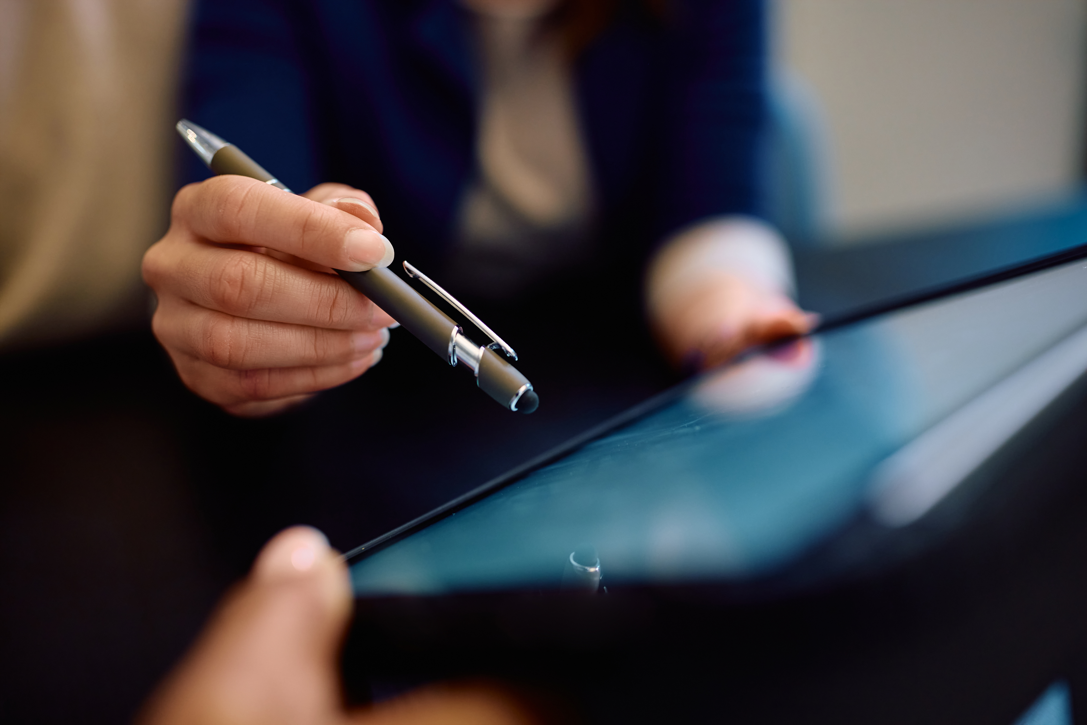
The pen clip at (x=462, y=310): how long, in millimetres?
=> 42 millimetres.
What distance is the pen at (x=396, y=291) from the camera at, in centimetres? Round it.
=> 21 centimetres.
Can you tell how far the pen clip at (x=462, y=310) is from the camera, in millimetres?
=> 220 millimetres.
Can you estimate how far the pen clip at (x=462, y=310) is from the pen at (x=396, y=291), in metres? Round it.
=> 0.02 metres.
